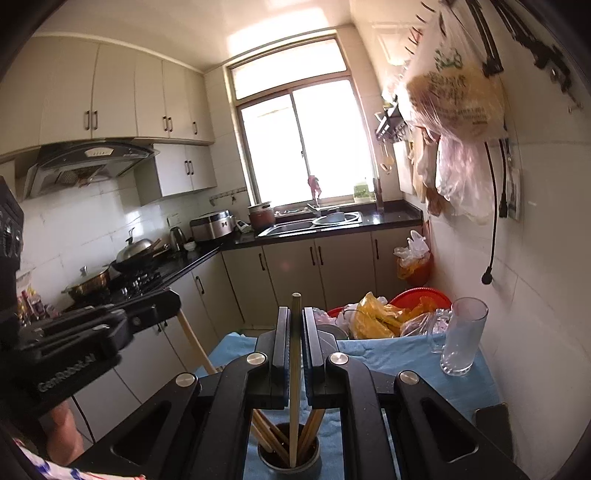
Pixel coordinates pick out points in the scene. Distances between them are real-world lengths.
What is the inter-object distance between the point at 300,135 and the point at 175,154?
3.572 ft

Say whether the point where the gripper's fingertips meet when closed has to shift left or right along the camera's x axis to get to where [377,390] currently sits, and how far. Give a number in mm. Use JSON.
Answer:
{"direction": "right", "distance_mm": 29}

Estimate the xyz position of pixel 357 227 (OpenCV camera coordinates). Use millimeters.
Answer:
(405, -171, 1347)

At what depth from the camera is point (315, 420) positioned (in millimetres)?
229

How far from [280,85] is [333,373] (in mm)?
2297

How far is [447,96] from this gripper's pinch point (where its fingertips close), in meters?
0.477

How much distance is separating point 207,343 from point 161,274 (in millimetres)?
565

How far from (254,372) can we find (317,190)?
1732 millimetres

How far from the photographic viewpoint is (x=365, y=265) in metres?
1.415

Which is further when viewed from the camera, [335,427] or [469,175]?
[469,175]

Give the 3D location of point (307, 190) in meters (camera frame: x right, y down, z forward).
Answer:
(0.150, -0.594, 2.013)

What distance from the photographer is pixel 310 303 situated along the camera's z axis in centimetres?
163.8

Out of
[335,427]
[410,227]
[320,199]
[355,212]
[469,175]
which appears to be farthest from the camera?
[320,199]

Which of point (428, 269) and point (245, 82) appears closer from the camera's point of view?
point (428, 269)

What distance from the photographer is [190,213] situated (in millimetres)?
2107

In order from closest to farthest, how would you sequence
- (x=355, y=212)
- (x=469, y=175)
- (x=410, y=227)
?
(x=469, y=175) < (x=410, y=227) < (x=355, y=212)

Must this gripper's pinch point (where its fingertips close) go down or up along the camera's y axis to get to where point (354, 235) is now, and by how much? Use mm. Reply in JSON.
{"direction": "up", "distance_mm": 161}

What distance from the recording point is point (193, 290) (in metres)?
1.352

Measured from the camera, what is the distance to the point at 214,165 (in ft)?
6.652

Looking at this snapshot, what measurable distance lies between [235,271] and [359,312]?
113.1 cm

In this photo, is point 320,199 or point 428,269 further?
point 320,199

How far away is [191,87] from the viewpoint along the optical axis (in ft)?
5.025

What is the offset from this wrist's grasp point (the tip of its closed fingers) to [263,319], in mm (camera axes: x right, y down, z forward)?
(-233, 496, 1696)

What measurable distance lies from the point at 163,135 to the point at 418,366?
1.891 m

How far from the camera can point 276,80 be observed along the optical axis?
5.550ft

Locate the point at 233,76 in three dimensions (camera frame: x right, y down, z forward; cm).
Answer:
(-60.4, -186.2, 175.4)

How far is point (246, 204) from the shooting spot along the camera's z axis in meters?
2.087
